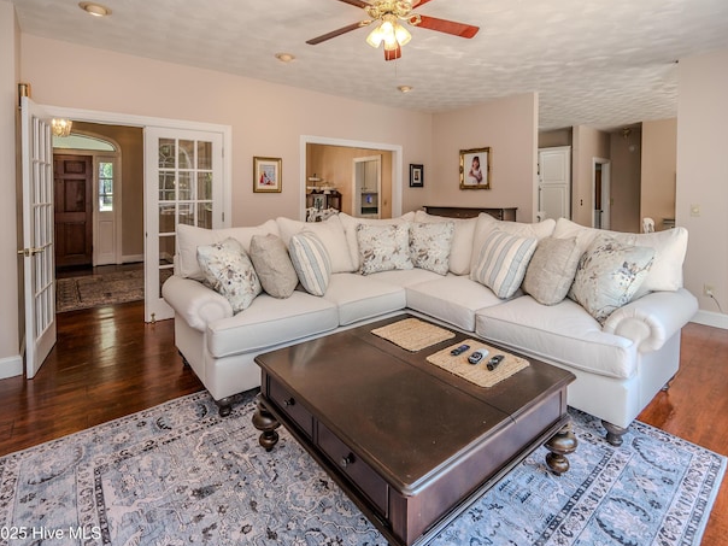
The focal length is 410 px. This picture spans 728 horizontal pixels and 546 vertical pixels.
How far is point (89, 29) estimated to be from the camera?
10.7 feet

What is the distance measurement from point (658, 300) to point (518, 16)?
2.19m

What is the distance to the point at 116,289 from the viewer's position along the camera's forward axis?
5652 millimetres

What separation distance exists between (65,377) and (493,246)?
3.23 meters

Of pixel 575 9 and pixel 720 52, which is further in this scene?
pixel 720 52

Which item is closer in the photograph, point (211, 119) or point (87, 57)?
point (87, 57)

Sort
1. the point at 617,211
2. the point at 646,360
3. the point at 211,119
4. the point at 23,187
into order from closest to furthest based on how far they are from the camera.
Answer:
the point at 646,360 → the point at 23,187 → the point at 211,119 → the point at 617,211

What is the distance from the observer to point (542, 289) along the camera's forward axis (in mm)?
2662

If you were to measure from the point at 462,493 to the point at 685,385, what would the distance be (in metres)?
2.33

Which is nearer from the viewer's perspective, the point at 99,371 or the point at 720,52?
the point at 99,371

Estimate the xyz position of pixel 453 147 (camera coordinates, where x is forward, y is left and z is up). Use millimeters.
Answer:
(6181, -1349, 1884)

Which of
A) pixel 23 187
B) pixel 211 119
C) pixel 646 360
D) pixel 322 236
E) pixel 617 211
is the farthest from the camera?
pixel 617 211

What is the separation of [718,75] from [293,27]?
152 inches

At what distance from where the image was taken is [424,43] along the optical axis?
3539 mm

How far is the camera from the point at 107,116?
3734 millimetres

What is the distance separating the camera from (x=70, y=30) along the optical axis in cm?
328

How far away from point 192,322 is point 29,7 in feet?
8.49

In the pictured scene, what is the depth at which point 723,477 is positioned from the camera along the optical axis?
1839mm

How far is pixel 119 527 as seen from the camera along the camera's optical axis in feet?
5.12

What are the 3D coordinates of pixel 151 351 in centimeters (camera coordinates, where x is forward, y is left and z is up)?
(342, 176, -65)

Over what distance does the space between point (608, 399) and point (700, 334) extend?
250cm

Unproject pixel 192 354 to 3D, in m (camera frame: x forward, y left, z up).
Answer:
(2.72, 1.13, -0.54)

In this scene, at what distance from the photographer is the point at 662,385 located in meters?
2.47
